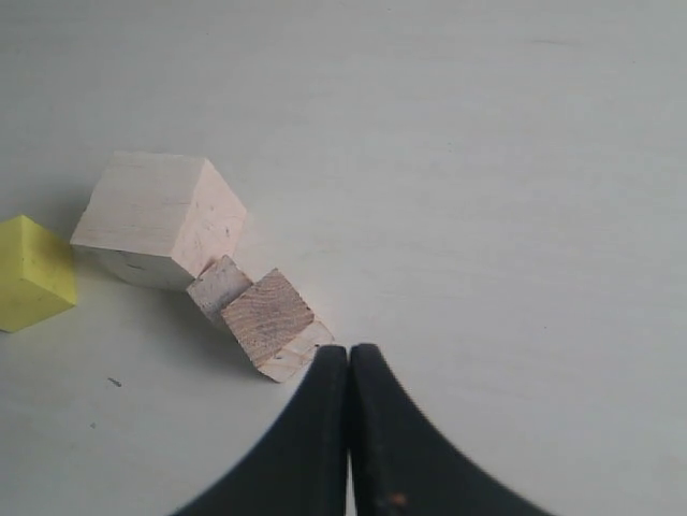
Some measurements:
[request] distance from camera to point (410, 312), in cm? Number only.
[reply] 37.6
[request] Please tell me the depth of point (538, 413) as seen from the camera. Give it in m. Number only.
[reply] 0.329
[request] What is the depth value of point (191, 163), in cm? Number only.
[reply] 37.7
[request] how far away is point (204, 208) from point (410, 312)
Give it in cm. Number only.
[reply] 16.5
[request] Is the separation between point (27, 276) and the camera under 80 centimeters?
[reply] Yes
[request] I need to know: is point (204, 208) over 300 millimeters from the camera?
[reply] Yes
